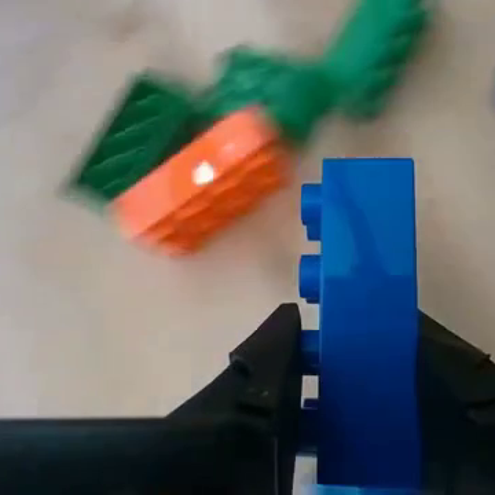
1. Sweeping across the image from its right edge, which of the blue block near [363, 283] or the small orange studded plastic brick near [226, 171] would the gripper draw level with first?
the blue block
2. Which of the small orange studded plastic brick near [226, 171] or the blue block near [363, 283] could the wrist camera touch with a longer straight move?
the small orange studded plastic brick
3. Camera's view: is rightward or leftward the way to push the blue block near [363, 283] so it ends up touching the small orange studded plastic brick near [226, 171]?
leftward
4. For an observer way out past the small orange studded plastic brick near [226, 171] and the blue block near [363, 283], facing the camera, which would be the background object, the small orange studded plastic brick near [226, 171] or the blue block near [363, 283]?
the blue block
